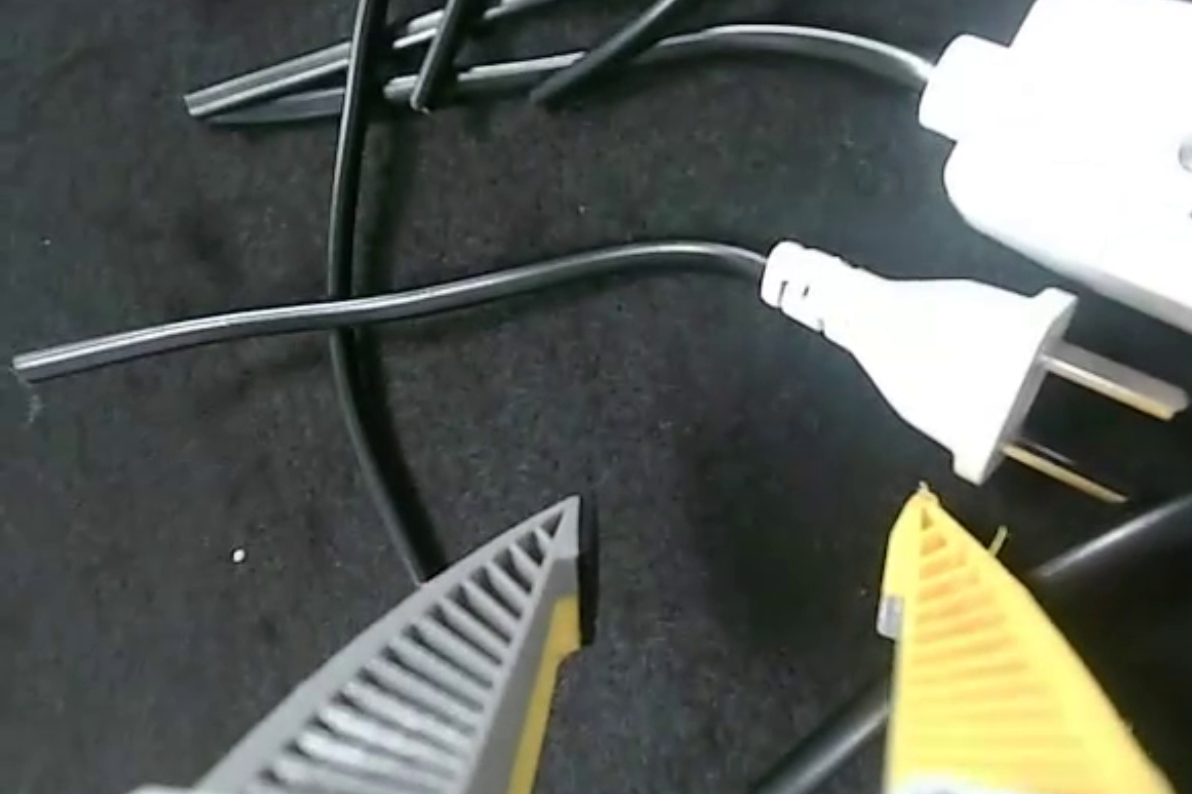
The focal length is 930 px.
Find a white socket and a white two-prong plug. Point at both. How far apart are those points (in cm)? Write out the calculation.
White socket: pixel (1149, 171), depth: about 10.2 cm
White two-prong plug: pixel (944, 341), depth: about 11.4 cm
Difference across the image: about 2.5 cm
Depth difference = 11.4 - 10.2 = 1.2 cm
Straight-line distance = sqrt(difference across the image^2 + depth difference^2) = sqrt(2.5^2 + 1.2^2) = 2.8 cm
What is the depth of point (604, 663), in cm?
14.3
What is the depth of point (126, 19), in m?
0.182
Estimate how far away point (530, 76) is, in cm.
15.0
